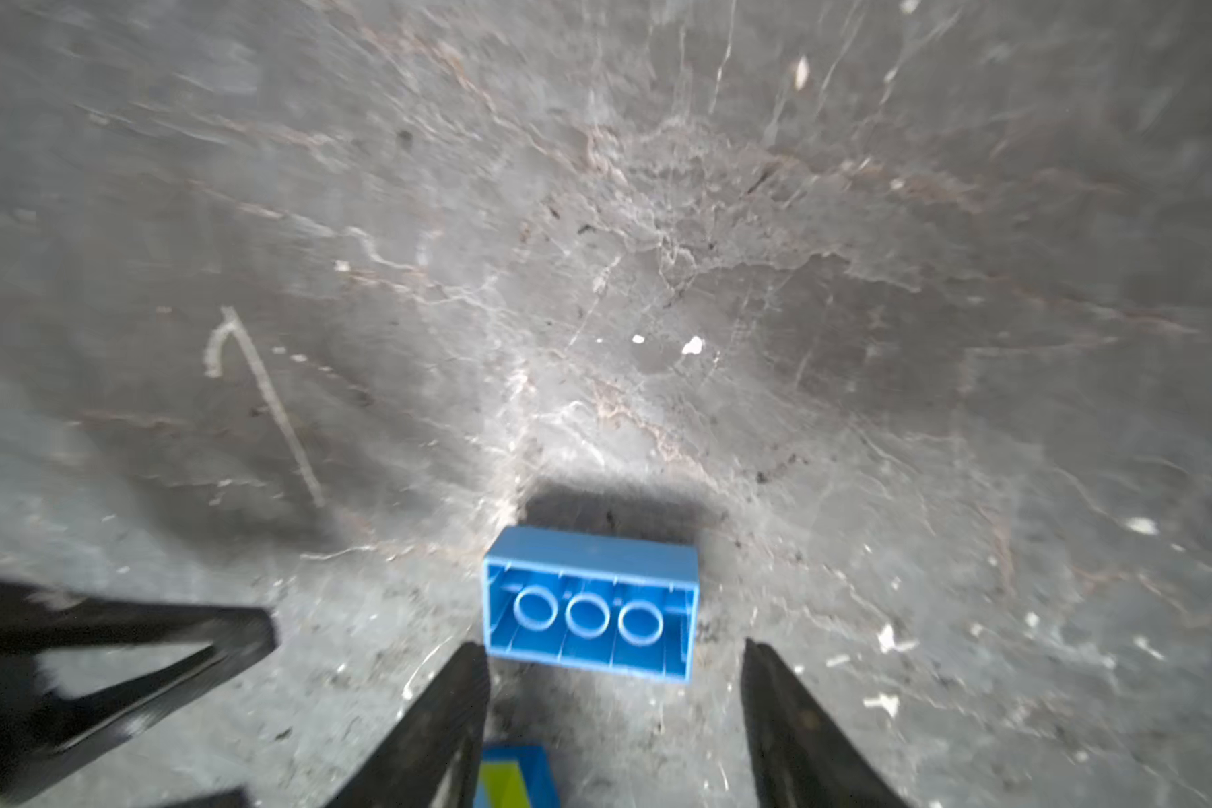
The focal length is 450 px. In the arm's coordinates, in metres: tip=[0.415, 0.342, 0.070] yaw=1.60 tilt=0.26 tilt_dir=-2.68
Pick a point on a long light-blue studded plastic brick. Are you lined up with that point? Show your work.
Long light-blue studded plastic brick: pixel (588, 601)
Going straight down, the gripper lands at: (639, 558)
Gap right in the image ≈ -0.016 m
Gap up in the image ≈ -0.015 m
Image right, in the arm's axes = (cos(yaw), sin(yaw)) = (cos(1.60), sin(1.60)) = (-0.029, 1.000)
Image up, in the arm's axes = (-sin(yaw), cos(yaw)) = (-1.000, -0.029)
Move = gap right × image right + gap up × image up = -0.016 × (-0.029, 1.000) + (-0.015) × (-1.000, -0.029) = (0.015, -0.016) m
Target = tip + move = (0.415, 0.342) + (0.015, -0.016) = (0.430, 0.326) m
Length of the move = √(0.015² + (-0.016)²) = 0.022 m
Lined up (within 0.02 m)? 0.022 ≥ 0.02, so no
